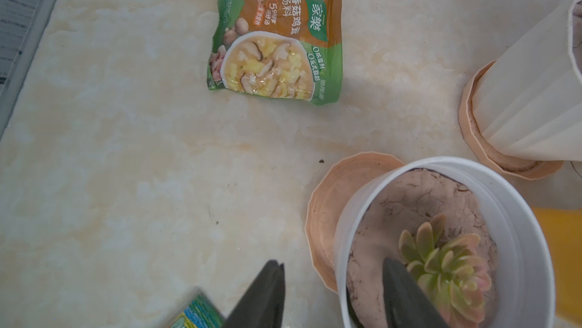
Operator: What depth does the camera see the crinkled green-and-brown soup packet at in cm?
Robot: 25.6
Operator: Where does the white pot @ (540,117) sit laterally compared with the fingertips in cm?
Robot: right by 16.7
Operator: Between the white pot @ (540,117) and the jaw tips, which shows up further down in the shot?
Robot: the jaw tips
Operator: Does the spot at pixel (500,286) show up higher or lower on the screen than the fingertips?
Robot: lower
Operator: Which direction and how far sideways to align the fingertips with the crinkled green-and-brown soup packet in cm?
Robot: left by 5.6
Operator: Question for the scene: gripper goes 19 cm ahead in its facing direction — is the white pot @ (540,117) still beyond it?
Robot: no
